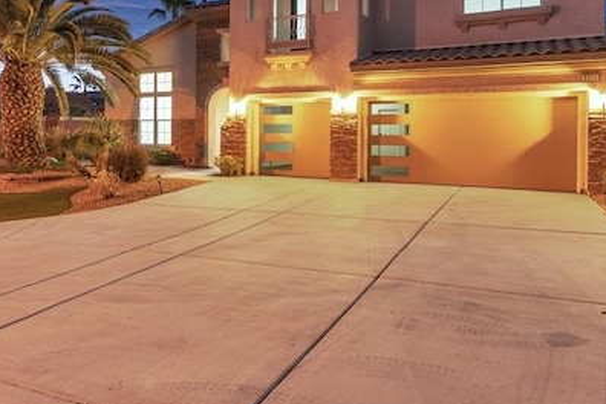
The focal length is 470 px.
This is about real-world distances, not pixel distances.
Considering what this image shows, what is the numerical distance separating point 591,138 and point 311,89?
772 centimetres

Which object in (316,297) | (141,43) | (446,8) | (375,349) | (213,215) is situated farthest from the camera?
(141,43)

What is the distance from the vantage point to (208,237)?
7399 millimetres

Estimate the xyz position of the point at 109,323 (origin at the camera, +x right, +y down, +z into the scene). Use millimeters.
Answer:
(-1681, 1037, 4228)

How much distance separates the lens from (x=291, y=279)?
5417mm

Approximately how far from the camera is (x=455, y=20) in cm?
1358

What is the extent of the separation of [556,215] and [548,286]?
15.0ft

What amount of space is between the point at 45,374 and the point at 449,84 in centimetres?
1179

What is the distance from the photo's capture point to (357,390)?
10.3ft

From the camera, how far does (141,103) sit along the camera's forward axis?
21.0 m

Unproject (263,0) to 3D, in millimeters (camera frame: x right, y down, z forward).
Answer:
(-1282, -6643, 14888)

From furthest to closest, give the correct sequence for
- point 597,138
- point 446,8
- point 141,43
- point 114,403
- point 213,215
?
point 141,43
point 446,8
point 597,138
point 213,215
point 114,403

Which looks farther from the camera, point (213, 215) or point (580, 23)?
point (580, 23)

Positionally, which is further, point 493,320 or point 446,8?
point 446,8

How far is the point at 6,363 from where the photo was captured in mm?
3538

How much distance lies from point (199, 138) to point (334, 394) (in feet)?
57.6

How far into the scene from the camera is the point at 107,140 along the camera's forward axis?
49.1ft

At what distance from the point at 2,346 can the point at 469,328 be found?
3752 mm

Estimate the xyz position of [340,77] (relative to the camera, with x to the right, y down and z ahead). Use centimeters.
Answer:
(114, -381, 1396)

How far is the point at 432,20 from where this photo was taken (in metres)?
14.0

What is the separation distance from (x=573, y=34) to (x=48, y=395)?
46.5ft

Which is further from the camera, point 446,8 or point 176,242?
point 446,8

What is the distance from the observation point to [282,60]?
48.0 ft
